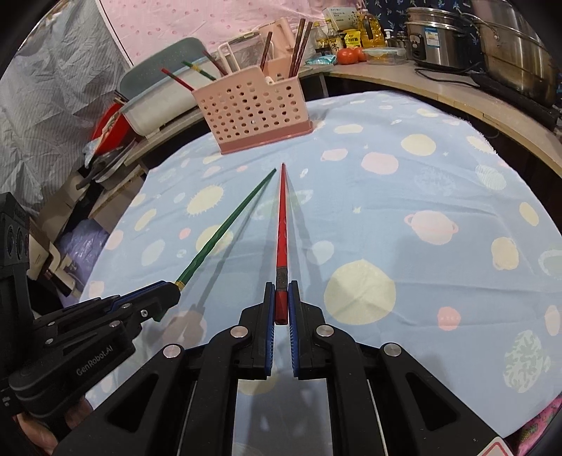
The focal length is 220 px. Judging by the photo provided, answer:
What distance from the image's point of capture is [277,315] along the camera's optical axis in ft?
0.364

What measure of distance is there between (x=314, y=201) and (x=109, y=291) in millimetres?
316

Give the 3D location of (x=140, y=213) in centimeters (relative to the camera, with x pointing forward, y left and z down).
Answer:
(35.6, 27.5, -4.3)

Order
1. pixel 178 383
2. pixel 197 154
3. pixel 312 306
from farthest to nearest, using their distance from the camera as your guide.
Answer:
pixel 197 154 > pixel 312 306 > pixel 178 383

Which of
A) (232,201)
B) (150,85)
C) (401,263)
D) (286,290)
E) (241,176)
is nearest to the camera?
(286,290)

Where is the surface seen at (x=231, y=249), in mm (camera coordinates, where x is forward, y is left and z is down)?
(216, 51, 14)

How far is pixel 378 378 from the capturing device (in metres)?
0.060

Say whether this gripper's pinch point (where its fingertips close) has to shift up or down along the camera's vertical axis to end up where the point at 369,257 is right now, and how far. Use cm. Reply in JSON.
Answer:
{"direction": "up", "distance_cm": 1.9}

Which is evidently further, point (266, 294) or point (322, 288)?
point (322, 288)

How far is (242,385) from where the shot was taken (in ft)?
0.407

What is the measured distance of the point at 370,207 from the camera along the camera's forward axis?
7.71 inches

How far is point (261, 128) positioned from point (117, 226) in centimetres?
34.8

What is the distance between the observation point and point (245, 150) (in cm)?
37.3

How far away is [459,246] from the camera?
0.138 meters

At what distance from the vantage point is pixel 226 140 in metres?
0.376

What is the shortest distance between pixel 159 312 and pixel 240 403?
8.5 centimetres

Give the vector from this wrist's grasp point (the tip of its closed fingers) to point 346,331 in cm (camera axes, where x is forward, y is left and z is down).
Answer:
(0.1, -4.1, 2.7)

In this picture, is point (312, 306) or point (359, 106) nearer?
point (312, 306)

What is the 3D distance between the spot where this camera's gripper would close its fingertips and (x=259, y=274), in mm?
60

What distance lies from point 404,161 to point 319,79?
0.643 m

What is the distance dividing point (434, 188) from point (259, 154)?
0.266m

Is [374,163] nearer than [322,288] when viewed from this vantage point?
No

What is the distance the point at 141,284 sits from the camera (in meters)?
0.226

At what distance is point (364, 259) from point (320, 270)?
1.43 inches

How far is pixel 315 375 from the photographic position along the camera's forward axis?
0.215 feet

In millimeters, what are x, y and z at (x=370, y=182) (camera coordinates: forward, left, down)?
(219, -96, -58)

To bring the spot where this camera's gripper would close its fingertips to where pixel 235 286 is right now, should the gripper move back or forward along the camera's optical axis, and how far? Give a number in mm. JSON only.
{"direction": "forward", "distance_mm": 56}
